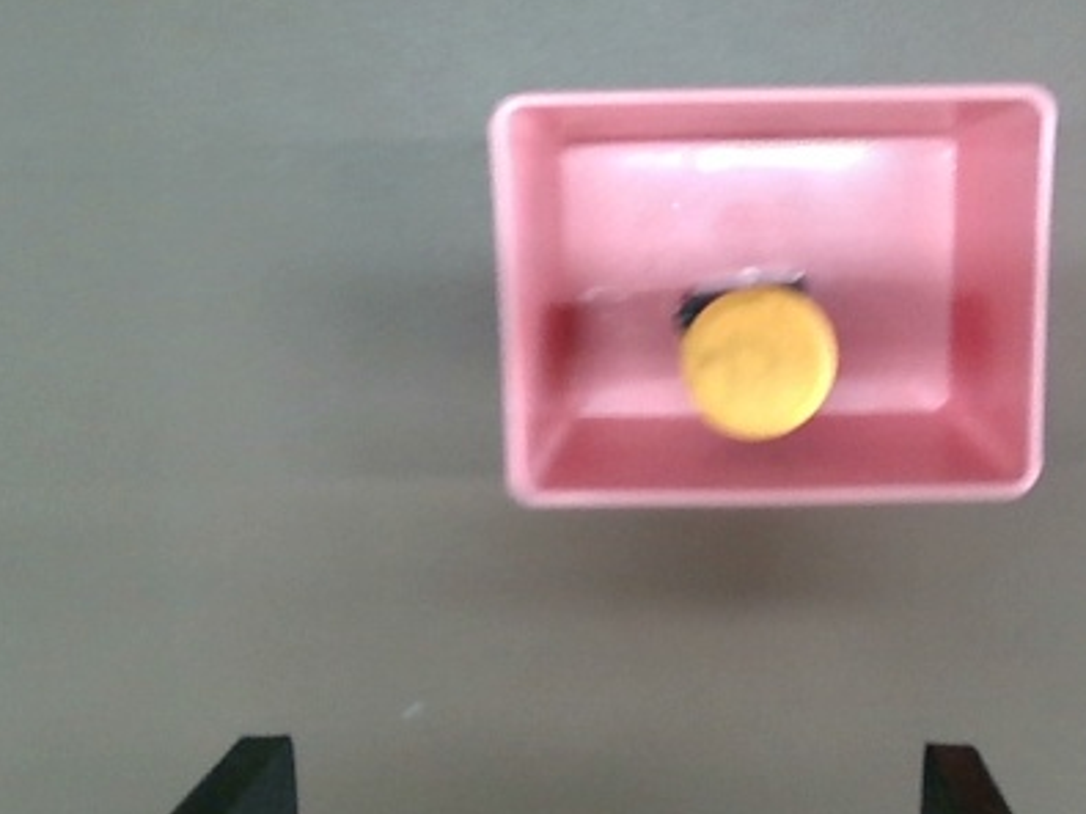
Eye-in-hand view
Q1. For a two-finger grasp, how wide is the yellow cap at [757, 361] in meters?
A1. 0.040 metres

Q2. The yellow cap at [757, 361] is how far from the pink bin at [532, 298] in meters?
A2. 0.070 metres

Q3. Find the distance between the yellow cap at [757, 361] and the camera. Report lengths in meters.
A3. 0.275 metres

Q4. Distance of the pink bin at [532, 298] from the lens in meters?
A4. 0.301 metres

